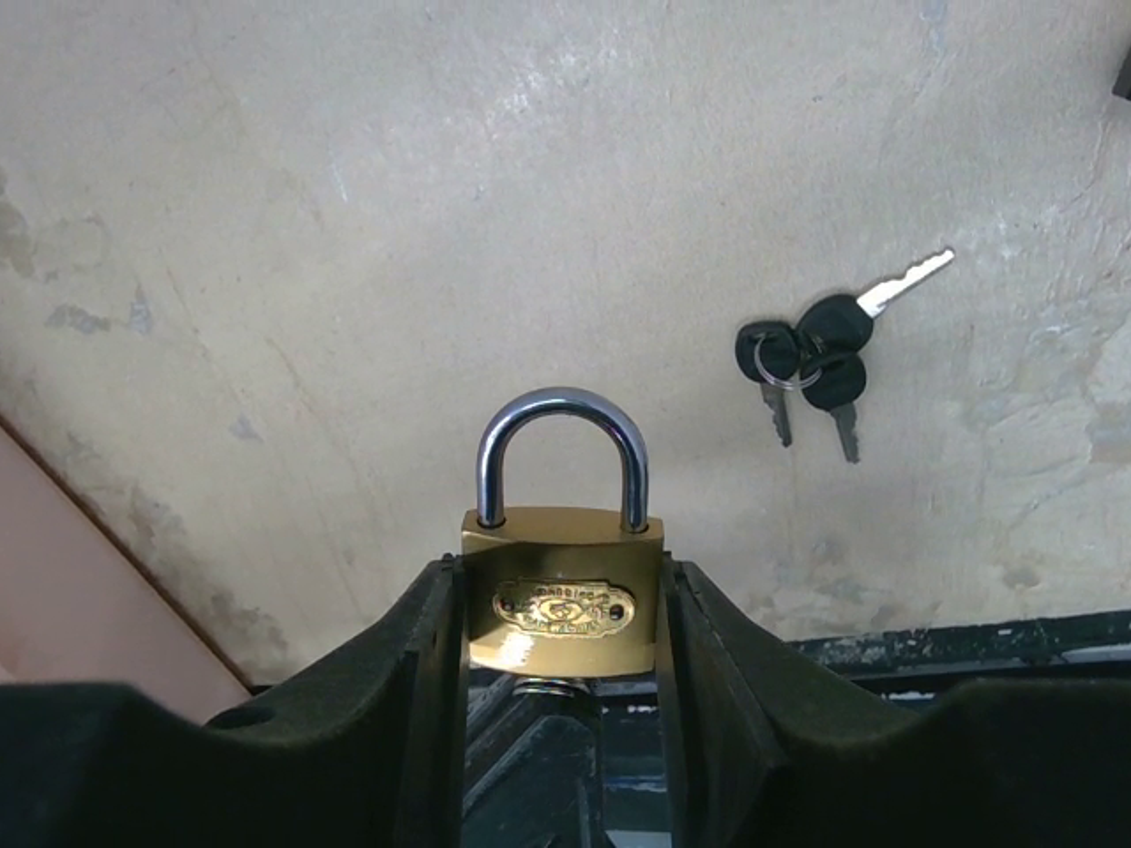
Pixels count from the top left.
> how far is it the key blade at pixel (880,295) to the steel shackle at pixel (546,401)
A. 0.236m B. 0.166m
B
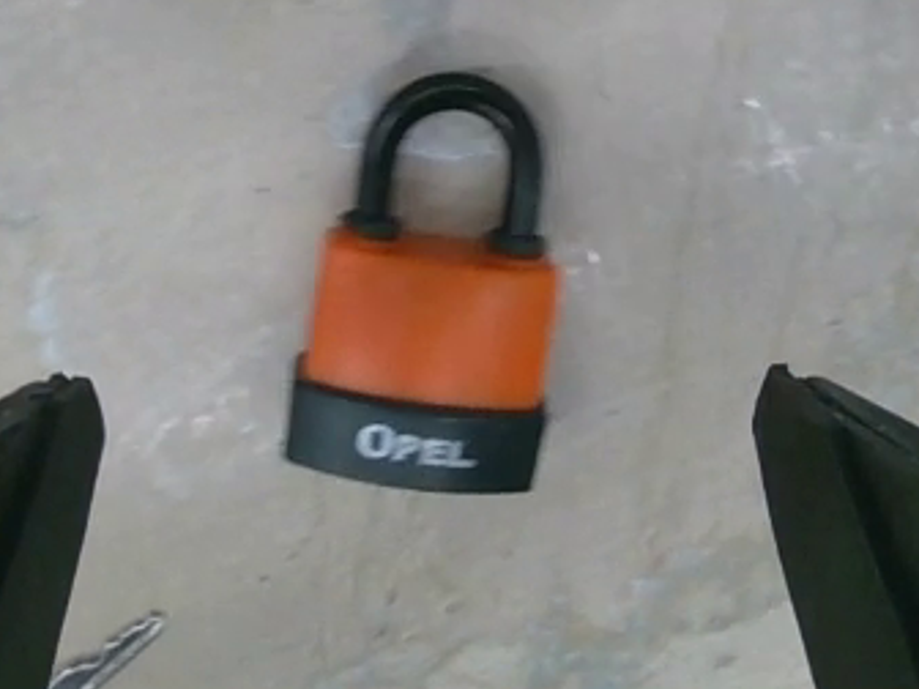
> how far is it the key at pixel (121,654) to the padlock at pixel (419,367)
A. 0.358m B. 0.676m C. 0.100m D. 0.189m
C
